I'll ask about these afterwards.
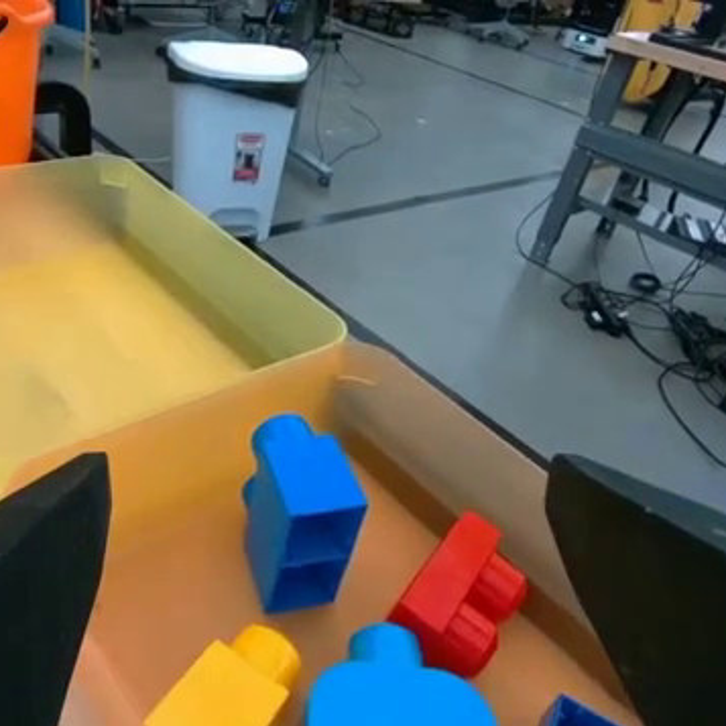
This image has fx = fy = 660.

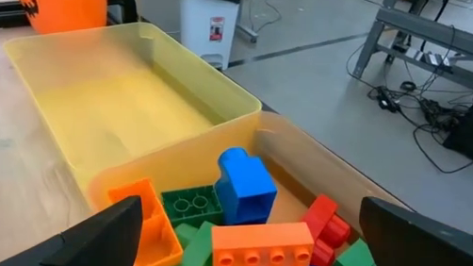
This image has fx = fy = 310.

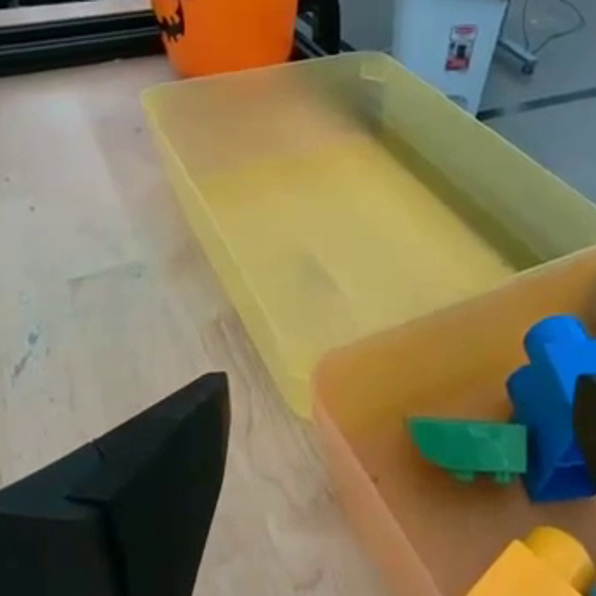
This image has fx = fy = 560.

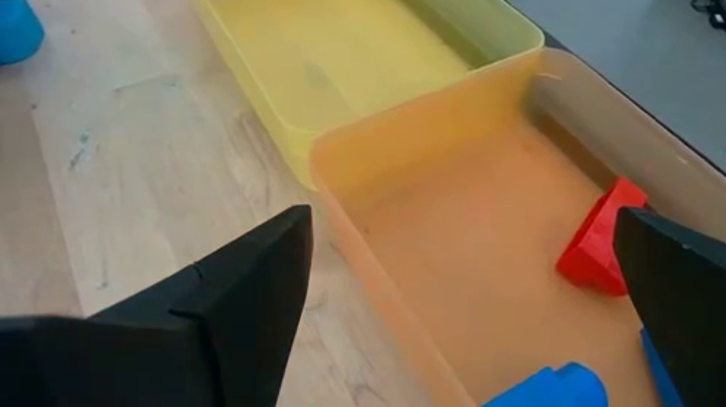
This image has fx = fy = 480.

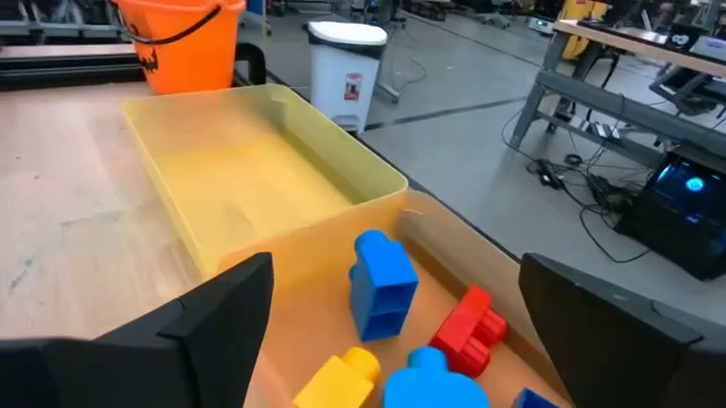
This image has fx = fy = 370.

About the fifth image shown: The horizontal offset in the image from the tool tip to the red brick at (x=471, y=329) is 0.065 m to the right.
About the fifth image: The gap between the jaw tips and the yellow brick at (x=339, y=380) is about 0.139 m.
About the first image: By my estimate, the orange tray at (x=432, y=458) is 0.311 m from the camera.
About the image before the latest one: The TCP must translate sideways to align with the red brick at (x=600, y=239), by 0.087 m to the right.
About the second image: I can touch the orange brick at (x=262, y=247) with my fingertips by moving 0.013 m to the right, 0.064 m down and 0.062 m forward.
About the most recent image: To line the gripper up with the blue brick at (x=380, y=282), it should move 0.001 m to the left and 0.076 m down.
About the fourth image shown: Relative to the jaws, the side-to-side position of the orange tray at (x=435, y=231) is 0.003 m to the left.
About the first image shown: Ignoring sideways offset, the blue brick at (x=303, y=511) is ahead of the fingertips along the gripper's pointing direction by 0.110 m.
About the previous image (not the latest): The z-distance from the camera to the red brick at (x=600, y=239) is 0.260 m.
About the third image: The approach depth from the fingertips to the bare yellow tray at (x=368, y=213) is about 0.289 m.
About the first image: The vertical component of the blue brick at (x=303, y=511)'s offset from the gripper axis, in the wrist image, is 0.077 m down.
